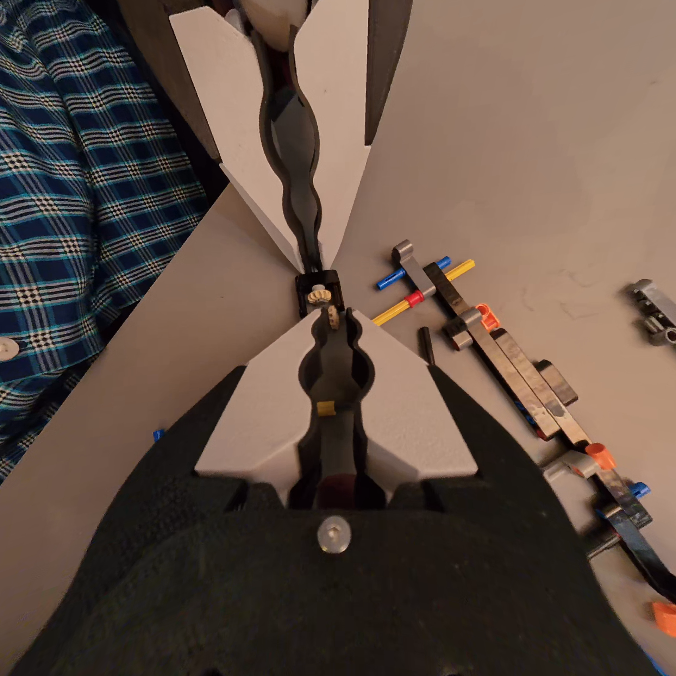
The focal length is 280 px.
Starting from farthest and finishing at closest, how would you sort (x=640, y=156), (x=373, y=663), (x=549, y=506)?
(x=640, y=156) → (x=549, y=506) → (x=373, y=663)

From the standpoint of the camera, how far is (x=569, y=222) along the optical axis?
156 millimetres

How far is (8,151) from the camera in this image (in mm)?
128

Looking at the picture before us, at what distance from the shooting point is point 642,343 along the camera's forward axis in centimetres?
14.2

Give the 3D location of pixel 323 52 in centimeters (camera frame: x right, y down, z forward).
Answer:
(-0.5, -9.6, 9.5)

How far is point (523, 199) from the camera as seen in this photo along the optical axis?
160mm

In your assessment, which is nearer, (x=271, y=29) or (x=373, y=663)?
(x=373, y=663)

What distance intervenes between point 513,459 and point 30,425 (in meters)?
0.249

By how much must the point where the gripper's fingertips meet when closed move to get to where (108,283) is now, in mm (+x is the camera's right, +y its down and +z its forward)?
(-161, -23, 46)

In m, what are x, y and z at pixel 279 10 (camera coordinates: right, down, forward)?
(-0.021, -0.118, 0.102)

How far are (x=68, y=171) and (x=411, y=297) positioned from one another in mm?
194

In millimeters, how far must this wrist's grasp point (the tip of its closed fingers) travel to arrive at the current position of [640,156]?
189

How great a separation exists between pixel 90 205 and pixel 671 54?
0.345 metres

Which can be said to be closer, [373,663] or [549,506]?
[373,663]

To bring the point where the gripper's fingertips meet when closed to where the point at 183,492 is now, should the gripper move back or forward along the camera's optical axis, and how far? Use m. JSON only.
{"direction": "back", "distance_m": 0.093}

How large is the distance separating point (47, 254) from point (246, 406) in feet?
0.437

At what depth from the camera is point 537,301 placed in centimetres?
15.0

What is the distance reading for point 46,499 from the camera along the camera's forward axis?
0.504 feet

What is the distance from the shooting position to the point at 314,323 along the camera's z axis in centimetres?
11.8

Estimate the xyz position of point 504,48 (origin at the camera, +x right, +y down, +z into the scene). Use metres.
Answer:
(0.103, -0.181, 0.177)

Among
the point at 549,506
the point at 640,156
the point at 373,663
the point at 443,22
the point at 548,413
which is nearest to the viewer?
the point at 373,663

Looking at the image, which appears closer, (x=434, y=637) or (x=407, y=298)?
(x=434, y=637)

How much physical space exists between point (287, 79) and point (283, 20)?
0.025 meters

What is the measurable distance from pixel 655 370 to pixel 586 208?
0.091 meters

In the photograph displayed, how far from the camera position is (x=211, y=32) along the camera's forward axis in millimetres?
91

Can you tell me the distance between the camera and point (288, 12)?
0.103 meters

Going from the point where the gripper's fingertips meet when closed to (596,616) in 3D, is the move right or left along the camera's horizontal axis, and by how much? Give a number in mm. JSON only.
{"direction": "right", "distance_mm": 39}
